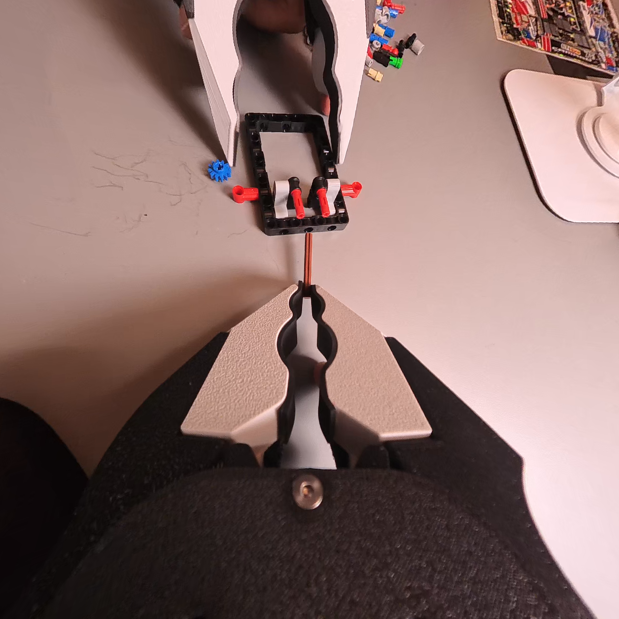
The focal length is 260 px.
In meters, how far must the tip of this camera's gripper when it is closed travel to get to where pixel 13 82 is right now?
0.215

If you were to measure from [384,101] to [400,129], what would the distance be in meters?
0.028

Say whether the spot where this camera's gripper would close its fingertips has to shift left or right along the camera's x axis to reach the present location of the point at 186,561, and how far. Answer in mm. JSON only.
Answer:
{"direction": "left", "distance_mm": 20}

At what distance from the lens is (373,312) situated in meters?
0.170

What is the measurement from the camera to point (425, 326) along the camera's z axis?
0.573ft

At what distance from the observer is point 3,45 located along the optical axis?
16.0 cm

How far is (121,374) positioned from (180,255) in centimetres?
7.1

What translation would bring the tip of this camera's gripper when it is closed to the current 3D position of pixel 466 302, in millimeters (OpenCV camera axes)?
(113, 10, 33)

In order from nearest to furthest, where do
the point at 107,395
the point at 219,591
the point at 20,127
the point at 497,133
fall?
the point at 219,591
the point at 107,395
the point at 20,127
the point at 497,133

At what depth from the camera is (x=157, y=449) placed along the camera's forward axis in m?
0.060

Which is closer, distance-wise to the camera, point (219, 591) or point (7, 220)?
point (219, 591)

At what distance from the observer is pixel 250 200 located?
167 mm

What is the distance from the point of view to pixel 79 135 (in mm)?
157

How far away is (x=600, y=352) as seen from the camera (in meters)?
0.200

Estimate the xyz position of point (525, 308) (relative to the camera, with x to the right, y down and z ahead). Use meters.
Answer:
(0.163, -0.001, 0.196)

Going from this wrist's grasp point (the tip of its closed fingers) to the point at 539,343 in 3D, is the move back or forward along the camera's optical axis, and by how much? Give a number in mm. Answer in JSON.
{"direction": "forward", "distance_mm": 38}

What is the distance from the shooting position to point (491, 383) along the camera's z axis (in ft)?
0.574

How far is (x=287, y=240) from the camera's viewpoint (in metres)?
0.169

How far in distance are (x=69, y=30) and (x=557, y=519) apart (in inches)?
17.47

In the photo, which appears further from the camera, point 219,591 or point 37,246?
point 37,246

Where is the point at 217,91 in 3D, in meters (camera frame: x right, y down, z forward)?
(-0.051, -0.120, 0.143)

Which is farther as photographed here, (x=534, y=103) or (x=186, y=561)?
(x=534, y=103)

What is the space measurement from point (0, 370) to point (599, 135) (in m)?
0.482

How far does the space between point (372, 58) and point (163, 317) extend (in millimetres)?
271

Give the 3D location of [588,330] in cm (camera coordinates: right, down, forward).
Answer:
(21.8, 1.6, 20.3)

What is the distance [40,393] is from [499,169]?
13.80 inches

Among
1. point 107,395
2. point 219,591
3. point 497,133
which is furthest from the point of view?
point 497,133
